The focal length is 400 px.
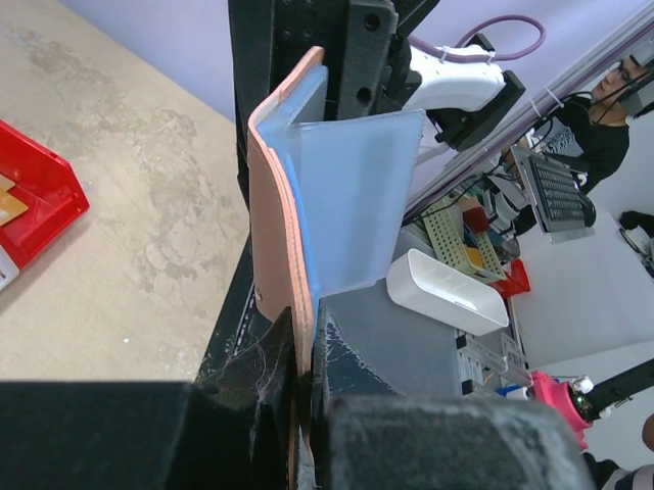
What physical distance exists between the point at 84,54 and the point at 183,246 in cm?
39.8

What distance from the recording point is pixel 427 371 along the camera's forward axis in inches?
31.79

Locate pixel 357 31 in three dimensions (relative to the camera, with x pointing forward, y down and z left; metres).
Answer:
(0.184, -0.101, -0.012)

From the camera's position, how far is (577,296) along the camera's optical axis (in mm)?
2843

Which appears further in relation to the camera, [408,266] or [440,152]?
[408,266]

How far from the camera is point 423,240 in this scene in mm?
1103

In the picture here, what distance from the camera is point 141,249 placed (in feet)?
1.83

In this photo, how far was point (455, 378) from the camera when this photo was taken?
0.86 metres

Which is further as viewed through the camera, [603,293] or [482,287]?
[603,293]

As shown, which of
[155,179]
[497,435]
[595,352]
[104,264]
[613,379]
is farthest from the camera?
[595,352]

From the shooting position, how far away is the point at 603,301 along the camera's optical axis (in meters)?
2.68

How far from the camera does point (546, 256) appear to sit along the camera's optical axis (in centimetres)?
324.7

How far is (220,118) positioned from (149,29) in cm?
20.8

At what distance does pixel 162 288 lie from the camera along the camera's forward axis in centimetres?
54.7

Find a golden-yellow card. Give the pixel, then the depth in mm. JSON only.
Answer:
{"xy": [8, 203], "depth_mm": 468}

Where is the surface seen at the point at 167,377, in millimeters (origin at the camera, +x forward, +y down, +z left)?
(488, 159, 204)

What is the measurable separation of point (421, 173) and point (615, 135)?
928 mm

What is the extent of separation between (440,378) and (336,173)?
2.553 feet
